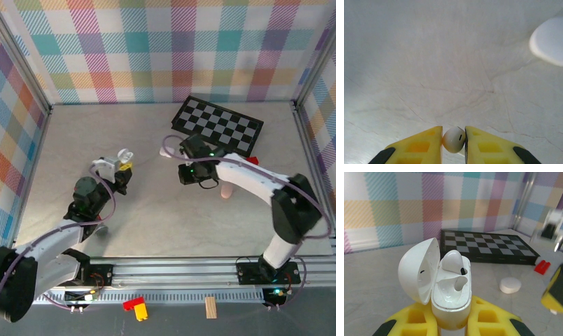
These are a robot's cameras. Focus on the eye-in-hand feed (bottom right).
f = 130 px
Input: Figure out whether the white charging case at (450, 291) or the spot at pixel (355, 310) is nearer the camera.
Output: The white charging case at (450, 291).
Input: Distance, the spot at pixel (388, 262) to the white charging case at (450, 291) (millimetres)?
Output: I'd say 416 mm.
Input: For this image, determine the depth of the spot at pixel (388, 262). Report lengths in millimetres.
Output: About 431 mm from the camera.
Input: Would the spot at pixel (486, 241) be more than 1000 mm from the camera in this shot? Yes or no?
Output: No.
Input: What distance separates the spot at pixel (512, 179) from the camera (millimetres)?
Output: Roughly 687 mm from the viewpoint.
